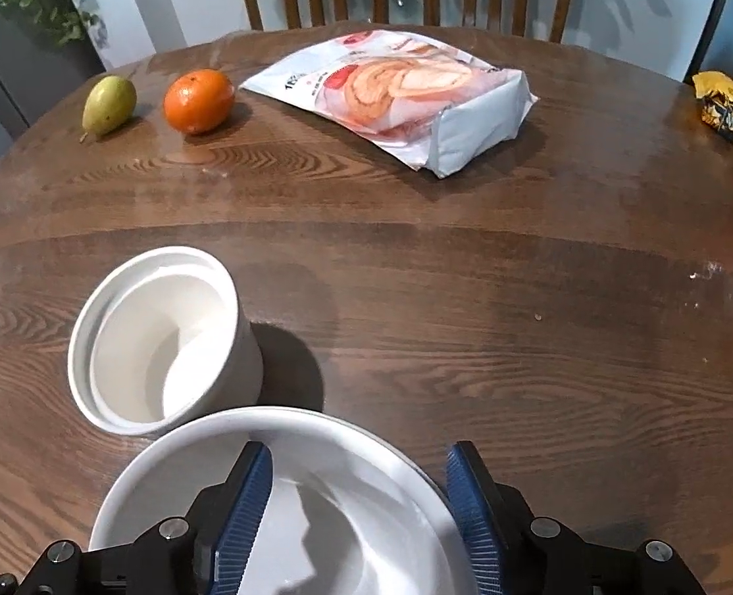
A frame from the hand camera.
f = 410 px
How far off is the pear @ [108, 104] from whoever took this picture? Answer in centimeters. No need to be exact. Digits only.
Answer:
30
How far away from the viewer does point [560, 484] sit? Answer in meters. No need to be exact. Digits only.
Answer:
0.16
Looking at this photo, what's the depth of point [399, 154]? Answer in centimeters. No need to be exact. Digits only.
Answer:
24
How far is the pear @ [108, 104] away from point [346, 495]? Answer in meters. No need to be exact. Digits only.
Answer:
0.40
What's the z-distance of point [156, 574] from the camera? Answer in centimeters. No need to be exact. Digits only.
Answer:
5
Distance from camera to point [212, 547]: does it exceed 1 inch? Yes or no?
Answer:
yes
